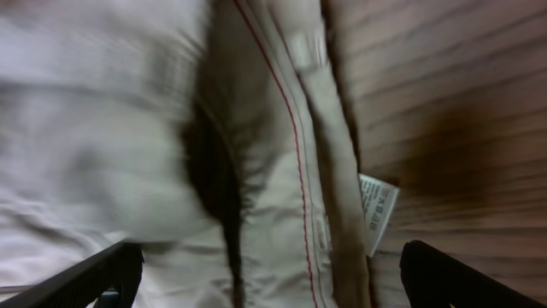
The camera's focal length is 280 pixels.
**Question:** What distance separates the point at [528, 163] from the camera? [centimeters] Tell me briefly.
**Answer:** Somewhere near 10.0cm.

**Question:** How far is the point at [397, 173] away from the point at [295, 91]? [centimeters] Tell me briefly.
**Answer:** Around 5.7cm.

**Question:** Give an estimate of the distance between the point at [431, 197] and the point at [363, 137]. [centimeters] Tell me briefly.
**Answer:** Looks like 3.7cm.

**Question:** The point at [276, 91]: less than 30cm from camera? (yes/no)
**Answer:** yes

**Question:** What distance is there between the point at [528, 163] and the point at [340, 77]? [centimeters] Answer in a sentence.
**Answer:** That's roughly 7.6cm.

**Question:** Is it more than 20cm from the camera to the point at [363, 137]? (yes/no)
**Answer:** no

